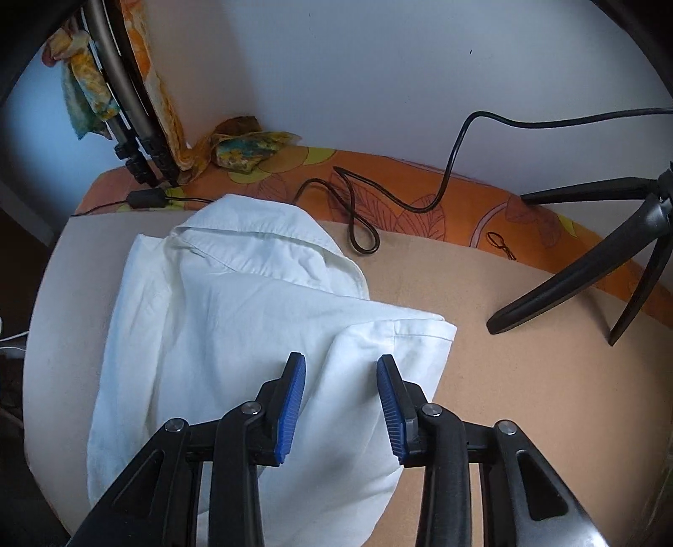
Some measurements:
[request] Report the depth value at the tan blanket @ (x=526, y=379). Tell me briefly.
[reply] Estimated at 5.7 in.
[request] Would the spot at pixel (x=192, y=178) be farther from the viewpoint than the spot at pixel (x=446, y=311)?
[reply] Yep.
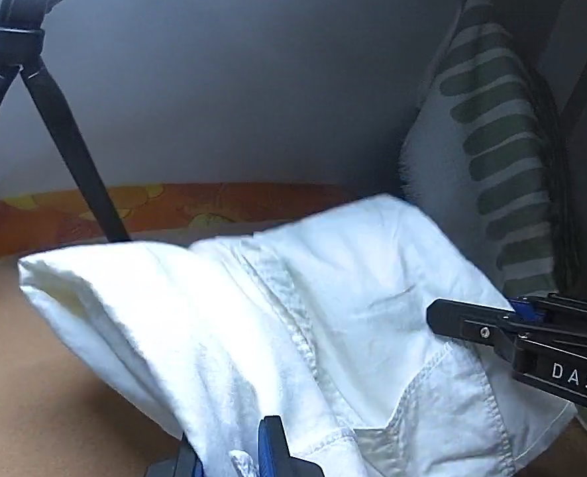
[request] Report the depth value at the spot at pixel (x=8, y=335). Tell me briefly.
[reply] Estimated at 6.9 in.
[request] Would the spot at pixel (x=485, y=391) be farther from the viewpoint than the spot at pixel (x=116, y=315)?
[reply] Yep.
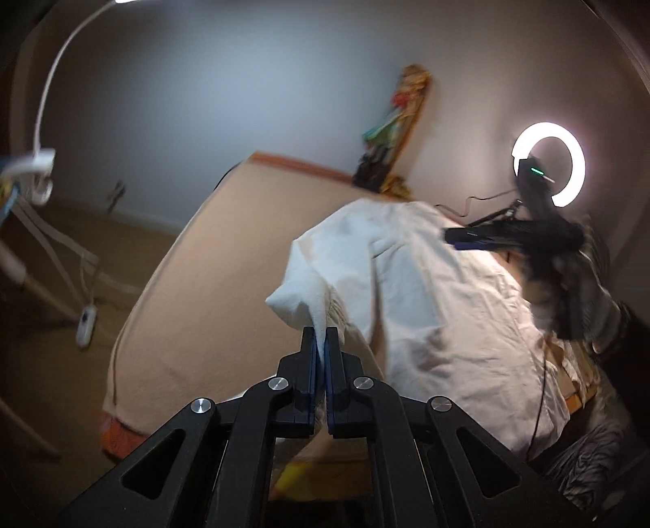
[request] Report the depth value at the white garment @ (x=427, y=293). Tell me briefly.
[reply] Estimated at 11.3 in.
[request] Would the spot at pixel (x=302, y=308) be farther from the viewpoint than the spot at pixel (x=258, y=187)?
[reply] Nope.
